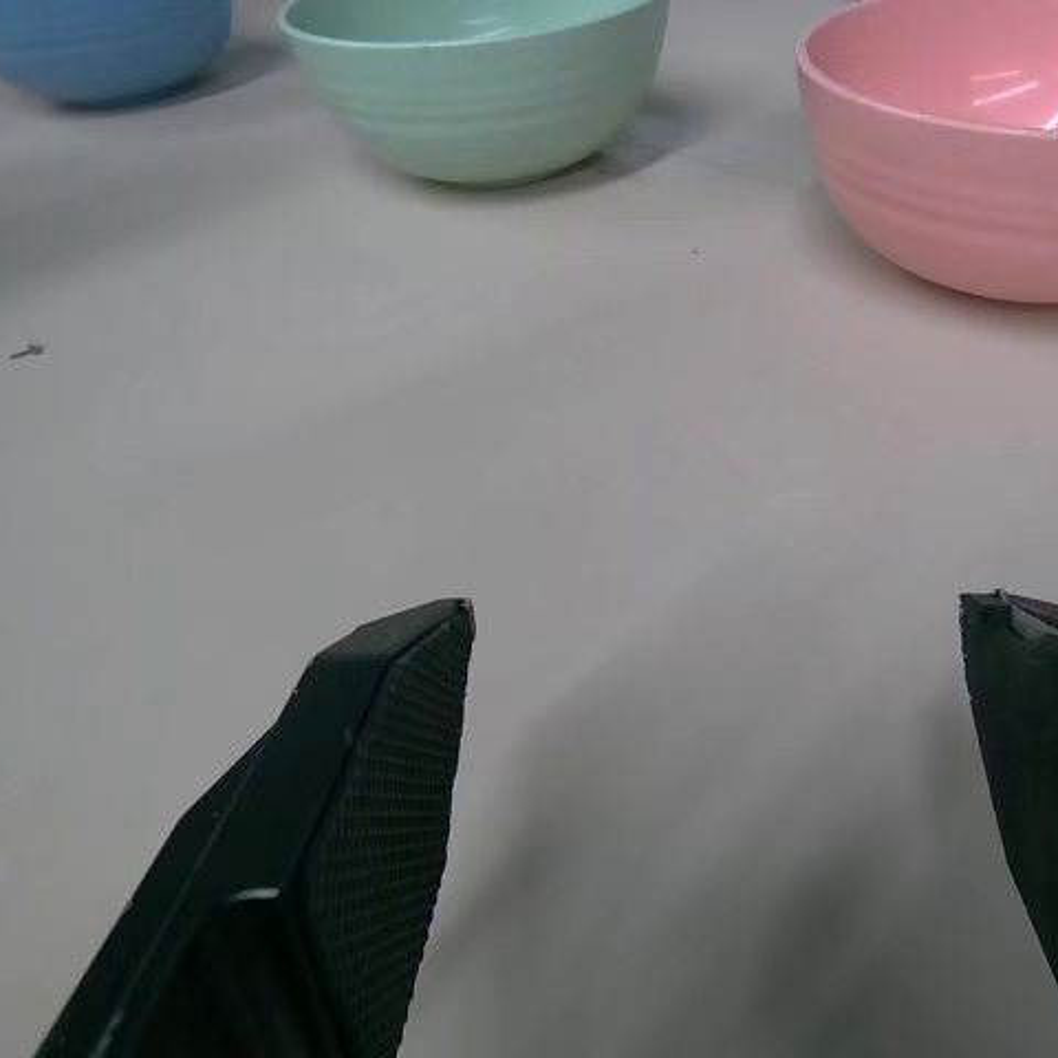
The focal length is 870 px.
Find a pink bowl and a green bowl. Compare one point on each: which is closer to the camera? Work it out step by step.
Pink bowl: at (1012, 199), depth ~ 18.8 cm
Green bowl: at (459, 89), depth ~ 25.3 cm
Depths: 18.8 < 25.3
Answer: pink bowl
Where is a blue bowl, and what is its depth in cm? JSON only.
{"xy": [82, 54], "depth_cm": 36.5}
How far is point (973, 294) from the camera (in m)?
0.23
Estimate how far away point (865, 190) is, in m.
0.21
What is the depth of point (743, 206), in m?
0.29
